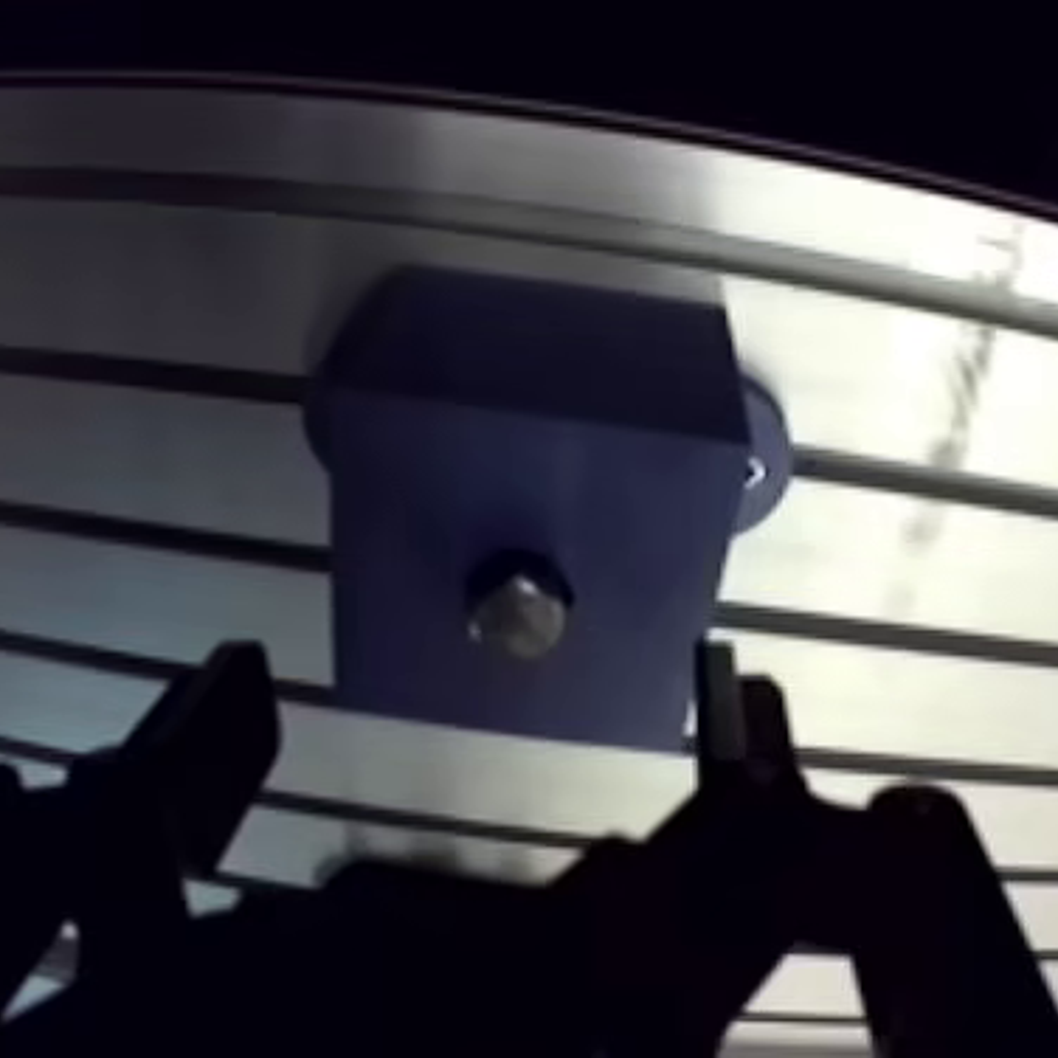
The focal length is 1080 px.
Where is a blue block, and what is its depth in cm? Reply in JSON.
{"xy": [527, 423], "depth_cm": 18.5}
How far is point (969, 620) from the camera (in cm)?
29.7
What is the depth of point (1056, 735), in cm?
32.4
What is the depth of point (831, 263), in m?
0.245
